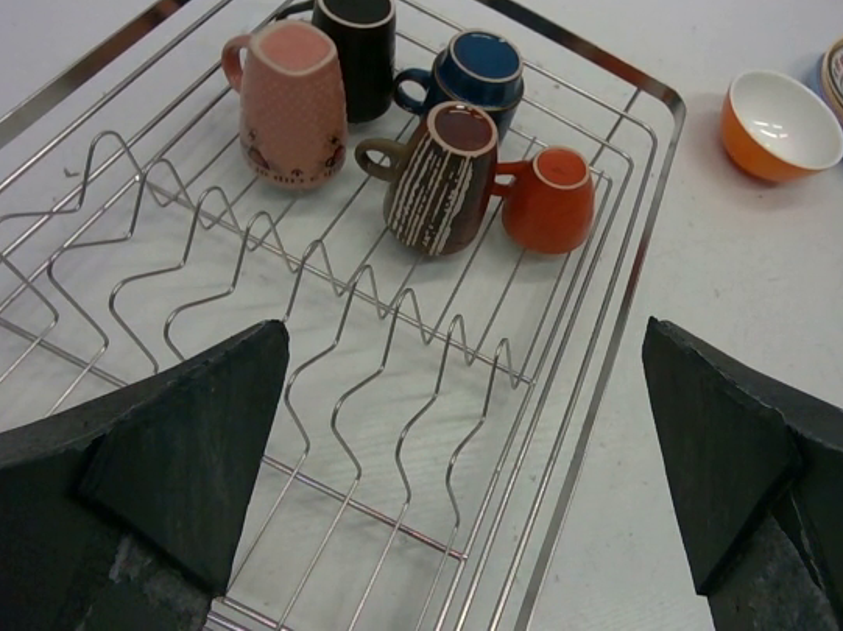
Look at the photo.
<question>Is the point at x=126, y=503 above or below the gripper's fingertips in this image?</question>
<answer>below</answer>
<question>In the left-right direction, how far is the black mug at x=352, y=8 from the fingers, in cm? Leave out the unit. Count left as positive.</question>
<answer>+7.8</answer>
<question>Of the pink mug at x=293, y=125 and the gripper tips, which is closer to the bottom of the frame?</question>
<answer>the gripper tips</answer>
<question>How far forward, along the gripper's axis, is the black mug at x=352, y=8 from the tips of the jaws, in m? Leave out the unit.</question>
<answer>0.291</answer>
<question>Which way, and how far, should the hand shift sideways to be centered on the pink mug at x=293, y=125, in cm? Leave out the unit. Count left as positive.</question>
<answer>+10.6</answer>
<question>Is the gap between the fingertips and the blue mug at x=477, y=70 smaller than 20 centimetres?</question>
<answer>no</answer>
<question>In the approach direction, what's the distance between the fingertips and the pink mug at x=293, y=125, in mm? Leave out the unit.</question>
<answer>213</answer>
